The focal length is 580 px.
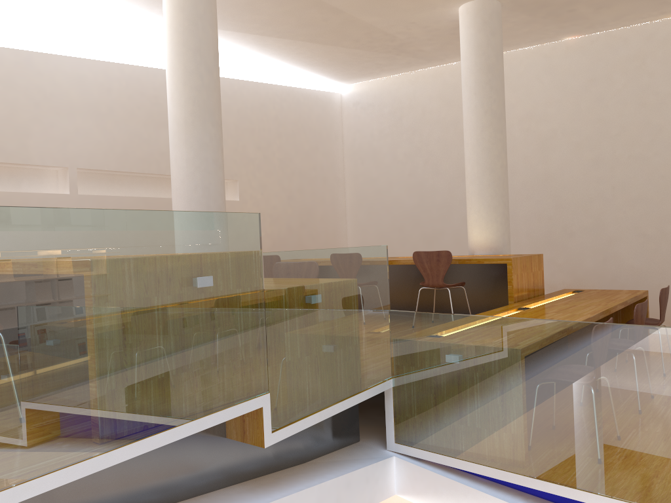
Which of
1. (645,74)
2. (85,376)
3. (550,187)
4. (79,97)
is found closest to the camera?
(85,376)

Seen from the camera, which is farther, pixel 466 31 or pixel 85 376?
pixel 466 31

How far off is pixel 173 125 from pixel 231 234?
8.59 feet

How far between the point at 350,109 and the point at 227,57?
2.26m

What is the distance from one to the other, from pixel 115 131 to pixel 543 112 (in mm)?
5004

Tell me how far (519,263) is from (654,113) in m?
2.91

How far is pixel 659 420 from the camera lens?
2.41 metres

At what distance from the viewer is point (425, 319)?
3.18 meters

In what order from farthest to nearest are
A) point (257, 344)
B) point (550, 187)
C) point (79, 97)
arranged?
point (550, 187)
point (79, 97)
point (257, 344)

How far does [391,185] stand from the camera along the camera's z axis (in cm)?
859

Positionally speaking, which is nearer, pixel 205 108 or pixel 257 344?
pixel 257 344

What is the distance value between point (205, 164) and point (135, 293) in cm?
281

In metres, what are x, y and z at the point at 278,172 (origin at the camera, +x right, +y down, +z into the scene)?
(-0.78, -1.08, 7.94)

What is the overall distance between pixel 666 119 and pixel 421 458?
5122 mm

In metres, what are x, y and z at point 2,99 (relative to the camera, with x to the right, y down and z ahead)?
(-2.97, -1.36, 5.20)

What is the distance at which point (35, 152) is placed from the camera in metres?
5.40

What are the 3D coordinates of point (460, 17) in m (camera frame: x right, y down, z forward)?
(1.29, -2.42, 5.99)

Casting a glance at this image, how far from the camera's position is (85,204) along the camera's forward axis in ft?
19.0

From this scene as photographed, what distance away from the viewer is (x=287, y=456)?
9.67ft

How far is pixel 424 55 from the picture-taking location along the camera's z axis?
755cm

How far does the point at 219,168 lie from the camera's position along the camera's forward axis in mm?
4681

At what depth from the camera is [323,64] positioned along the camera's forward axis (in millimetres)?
7873

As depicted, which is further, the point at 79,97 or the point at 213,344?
the point at 79,97
